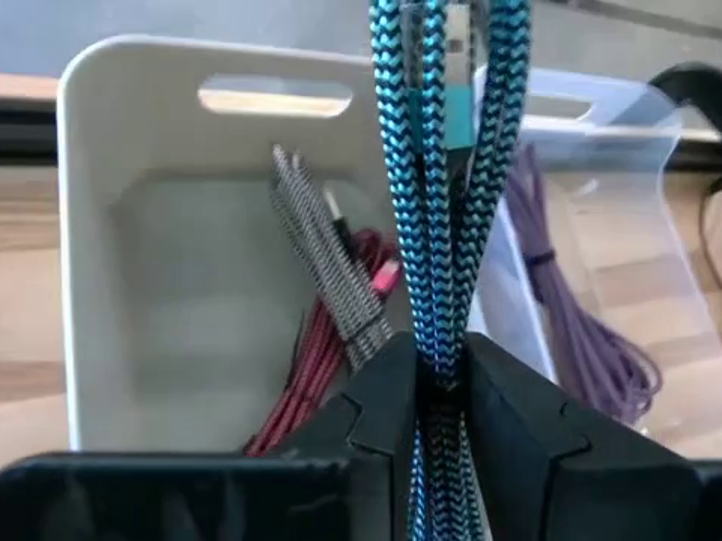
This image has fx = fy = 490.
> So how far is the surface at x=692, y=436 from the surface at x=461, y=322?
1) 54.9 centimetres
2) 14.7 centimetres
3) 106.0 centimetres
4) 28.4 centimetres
4) 28.4 centimetres
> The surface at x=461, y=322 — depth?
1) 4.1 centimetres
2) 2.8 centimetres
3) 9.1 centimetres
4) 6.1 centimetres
3) 9.1 centimetres
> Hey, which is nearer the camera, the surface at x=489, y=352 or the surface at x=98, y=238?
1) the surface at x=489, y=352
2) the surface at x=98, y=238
1) the surface at x=489, y=352
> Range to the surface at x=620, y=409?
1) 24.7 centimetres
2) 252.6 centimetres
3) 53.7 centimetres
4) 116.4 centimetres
1) 24.7 centimetres
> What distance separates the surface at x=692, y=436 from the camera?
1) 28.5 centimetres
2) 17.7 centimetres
1) 28.5 centimetres
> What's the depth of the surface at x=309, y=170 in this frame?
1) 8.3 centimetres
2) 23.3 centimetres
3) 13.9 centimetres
2) 23.3 centimetres
